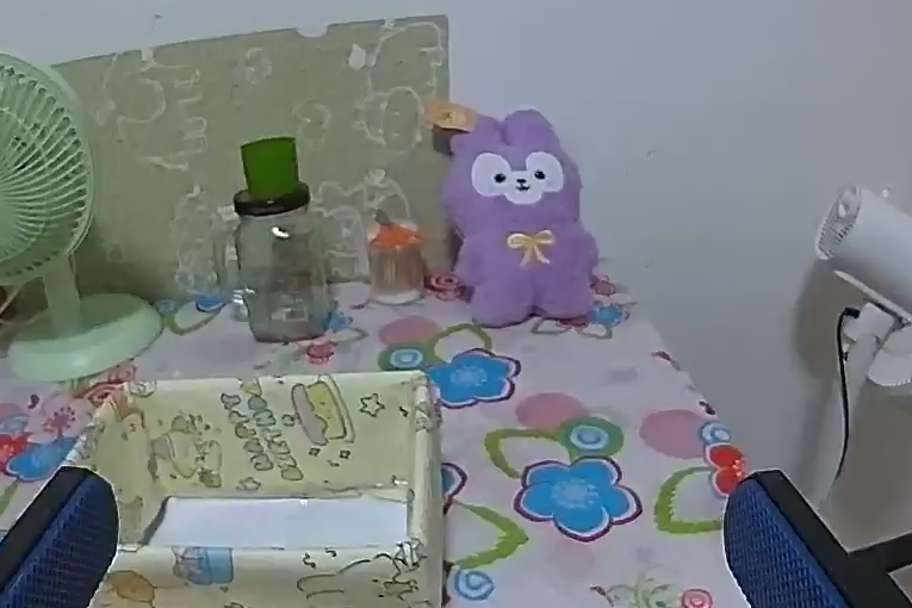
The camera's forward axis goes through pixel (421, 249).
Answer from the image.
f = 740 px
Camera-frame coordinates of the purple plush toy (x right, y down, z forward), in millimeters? (90, -73, 690)
